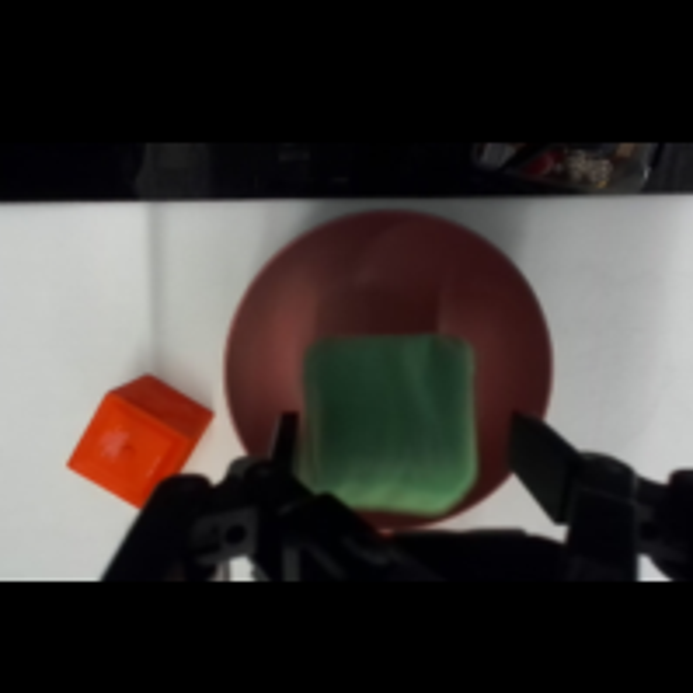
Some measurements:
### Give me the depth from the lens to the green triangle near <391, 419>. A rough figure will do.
6 inches

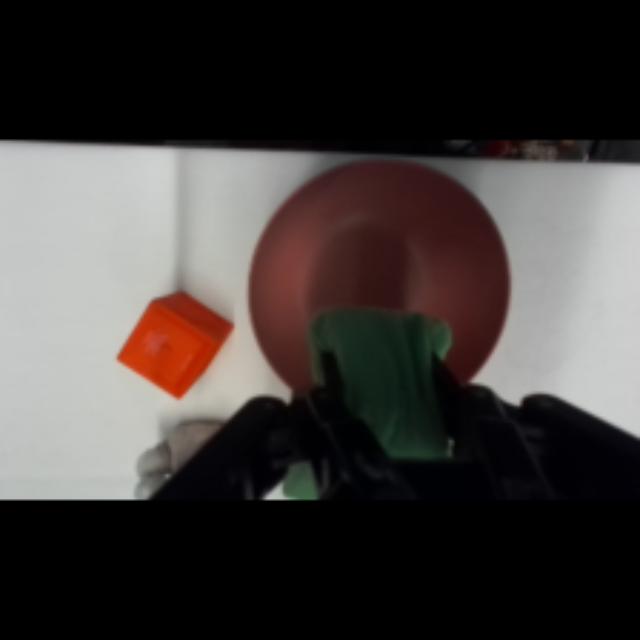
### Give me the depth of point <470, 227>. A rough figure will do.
9 inches

